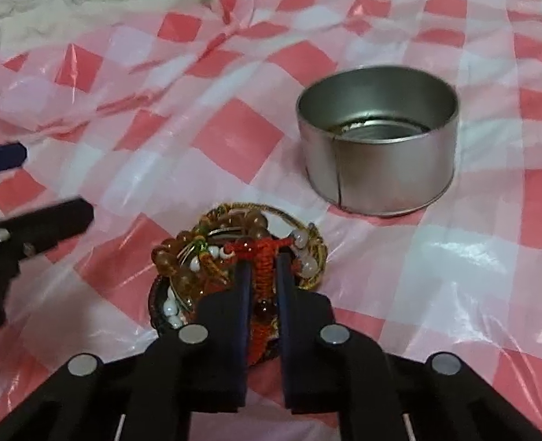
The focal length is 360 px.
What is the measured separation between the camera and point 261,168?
235mm

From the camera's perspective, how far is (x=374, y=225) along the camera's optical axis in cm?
19.3

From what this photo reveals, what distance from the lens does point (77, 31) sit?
44.1 centimetres

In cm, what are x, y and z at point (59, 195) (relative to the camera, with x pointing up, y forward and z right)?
(1.8, 27.9, -18.9)

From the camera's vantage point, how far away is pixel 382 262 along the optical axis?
172mm

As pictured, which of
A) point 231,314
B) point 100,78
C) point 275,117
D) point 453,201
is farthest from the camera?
point 100,78

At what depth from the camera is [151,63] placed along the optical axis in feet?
1.305

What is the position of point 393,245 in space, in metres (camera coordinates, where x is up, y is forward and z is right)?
(-0.014, 0.175, 0.063)

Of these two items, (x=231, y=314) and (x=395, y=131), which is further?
(x=395, y=131)

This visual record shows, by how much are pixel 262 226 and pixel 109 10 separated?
54.0 centimetres

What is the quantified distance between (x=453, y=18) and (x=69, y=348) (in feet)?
1.581

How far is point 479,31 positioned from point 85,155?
42.7cm

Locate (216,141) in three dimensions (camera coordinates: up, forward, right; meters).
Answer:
(0.052, 0.233, -0.037)

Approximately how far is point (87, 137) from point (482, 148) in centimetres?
34.2

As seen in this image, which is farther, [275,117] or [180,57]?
[180,57]

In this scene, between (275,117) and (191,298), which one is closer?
(191,298)

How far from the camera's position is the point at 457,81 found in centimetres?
25.7

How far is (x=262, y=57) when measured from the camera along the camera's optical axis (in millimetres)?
292

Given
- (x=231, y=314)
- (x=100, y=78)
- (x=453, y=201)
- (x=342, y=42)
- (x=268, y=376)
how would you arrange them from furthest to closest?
1. (x=100, y=78)
2. (x=342, y=42)
3. (x=453, y=201)
4. (x=268, y=376)
5. (x=231, y=314)

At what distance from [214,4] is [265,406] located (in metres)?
0.537

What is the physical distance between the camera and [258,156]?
0.782 feet

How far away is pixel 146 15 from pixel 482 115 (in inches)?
17.88

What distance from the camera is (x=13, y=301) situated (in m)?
0.189
